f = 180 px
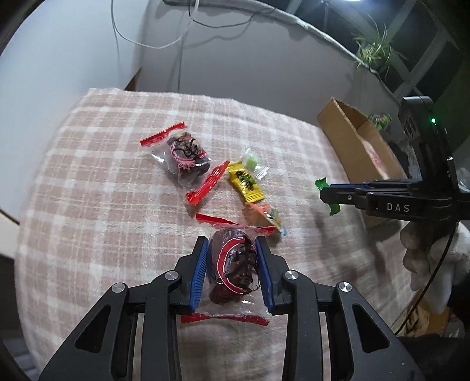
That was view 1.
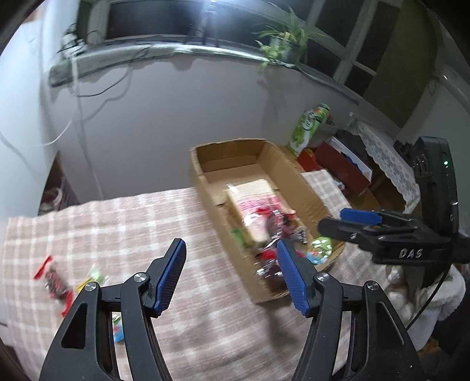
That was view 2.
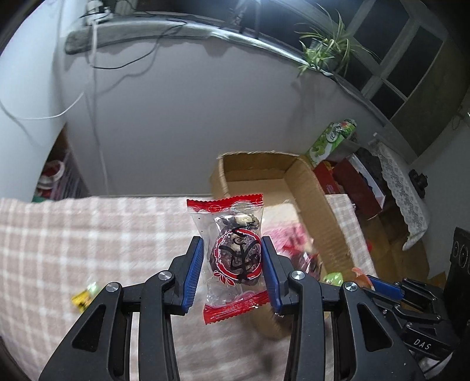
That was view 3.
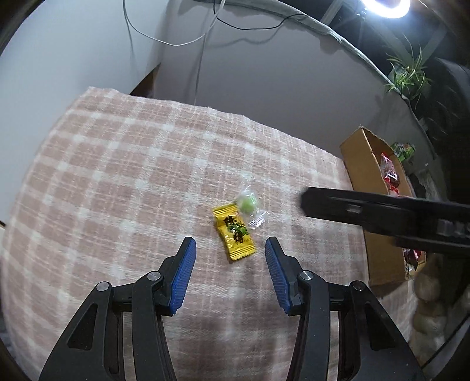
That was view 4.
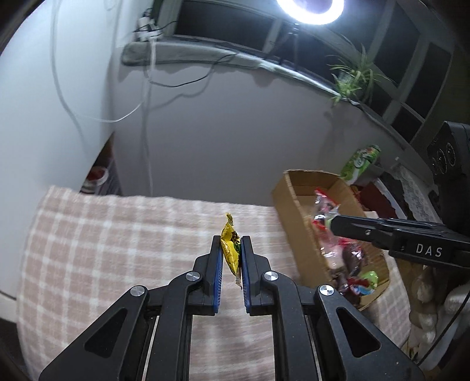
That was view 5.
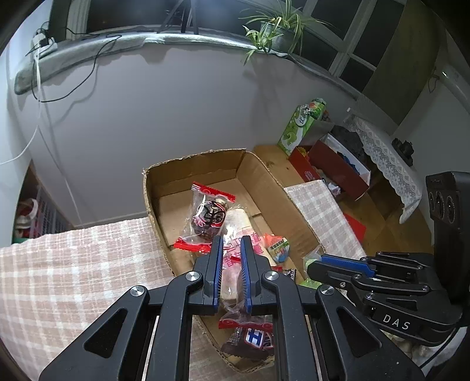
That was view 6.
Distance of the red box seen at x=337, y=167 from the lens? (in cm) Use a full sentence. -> From the lens, the red box seen at x=337, y=167 is about 66.5 cm away.
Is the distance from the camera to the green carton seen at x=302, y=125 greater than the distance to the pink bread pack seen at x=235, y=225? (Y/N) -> Y.
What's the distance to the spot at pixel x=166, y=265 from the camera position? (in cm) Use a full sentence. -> Seen from the camera, the spot at pixel x=166, y=265 lies at a depth of 20.5 cm.
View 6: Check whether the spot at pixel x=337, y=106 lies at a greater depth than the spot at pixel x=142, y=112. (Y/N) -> Y.
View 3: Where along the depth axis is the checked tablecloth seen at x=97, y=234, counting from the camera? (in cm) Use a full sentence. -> The camera's distance to the checked tablecloth seen at x=97, y=234 comes out to 18.7 cm.
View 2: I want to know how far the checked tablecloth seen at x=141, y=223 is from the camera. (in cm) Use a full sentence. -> The distance between the lens and the checked tablecloth seen at x=141, y=223 is 24.9 cm.
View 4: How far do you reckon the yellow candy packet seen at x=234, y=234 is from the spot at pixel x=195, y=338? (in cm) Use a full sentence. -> The yellow candy packet seen at x=234, y=234 and the spot at pixel x=195, y=338 are 9.4 cm apart.
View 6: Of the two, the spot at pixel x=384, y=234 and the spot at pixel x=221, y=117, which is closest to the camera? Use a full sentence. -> The spot at pixel x=384, y=234 and the spot at pixel x=221, y=117 differ in depth, and the closer of them is the spot at pixel x=221, y=117.
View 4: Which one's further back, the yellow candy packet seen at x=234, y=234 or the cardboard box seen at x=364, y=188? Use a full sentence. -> In terms of distance to the camera, between the yellow candy packet seen at x=234, y=234 and the cardboard box seen at x=364, y=188 the larger belongs to the cardboard box.
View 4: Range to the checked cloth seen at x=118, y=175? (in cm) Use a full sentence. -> From where the picture was taken, the checked cloth seen at x=118, y=175 is about 14.2 cm away.
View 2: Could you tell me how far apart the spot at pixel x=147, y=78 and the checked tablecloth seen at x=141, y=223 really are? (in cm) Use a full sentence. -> The spot at pixel x=147, y=78 and the checked tablecloth seen at x=141, y=223 sit about 46.6 cm from each other.
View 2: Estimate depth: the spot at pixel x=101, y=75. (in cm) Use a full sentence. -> The spot at pixel x=101, y=75 has a depth from the camera of 34.8 cm.
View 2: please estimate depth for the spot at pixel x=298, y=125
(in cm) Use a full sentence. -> Looking through the camera, the spot at pixel x=298, y=125 is about 85.8 cm away.
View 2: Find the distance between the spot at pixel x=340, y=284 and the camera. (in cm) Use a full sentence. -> From the lens, the spot at pixel x=340, y=284 is about 6.7 cm away.
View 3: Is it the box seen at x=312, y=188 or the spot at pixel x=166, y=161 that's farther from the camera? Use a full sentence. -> Seen from the camera, of the box seen at x=312, y=188 and the spot at pixel x=166, y=161 the further one is the spot at pixel x=166, y=161.
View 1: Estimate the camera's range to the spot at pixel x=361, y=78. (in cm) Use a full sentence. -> The estimated depth of the spot at pixel x=361, y=78 from the camera is 52.0 cm.
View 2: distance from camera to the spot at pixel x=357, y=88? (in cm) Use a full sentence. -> The z-distance from the camera to the spot at pixel x=357, y=88 is 143.5 cm.
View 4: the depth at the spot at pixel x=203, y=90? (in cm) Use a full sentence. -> The camera is separated from the spot at pixel x=203, y=90 by 57.5 cm.
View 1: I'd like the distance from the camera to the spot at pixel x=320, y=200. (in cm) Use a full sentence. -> The estimated depth of the spot at pixel x=320, y=200 from the camera is 21.9 cm.
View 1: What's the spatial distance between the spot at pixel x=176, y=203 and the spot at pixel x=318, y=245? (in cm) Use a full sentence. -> Between the spot at pixel x=176, y=203 and the spot at pixel x=318, y=245, the distance is 16.1 cm.
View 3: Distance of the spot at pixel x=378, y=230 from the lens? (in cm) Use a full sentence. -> The spot at pixel x=378, y=230 appears at a camera distance of 84.4 cm.
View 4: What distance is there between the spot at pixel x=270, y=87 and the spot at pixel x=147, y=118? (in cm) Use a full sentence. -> The distance from the spot at pixel x=270, y=87 to the spot at pixel x=147, y=118 is 51.6 cm.
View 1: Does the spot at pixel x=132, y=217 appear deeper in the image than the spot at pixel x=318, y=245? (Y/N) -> N.
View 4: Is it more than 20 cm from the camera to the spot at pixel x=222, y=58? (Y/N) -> Y.
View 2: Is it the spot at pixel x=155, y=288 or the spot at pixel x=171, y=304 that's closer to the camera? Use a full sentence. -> Depth-wise, of the spot at pixel x=155, y=288 and the spot at pixel x=171, y=304, the nearer is the spot at pixel x=155, y=288.
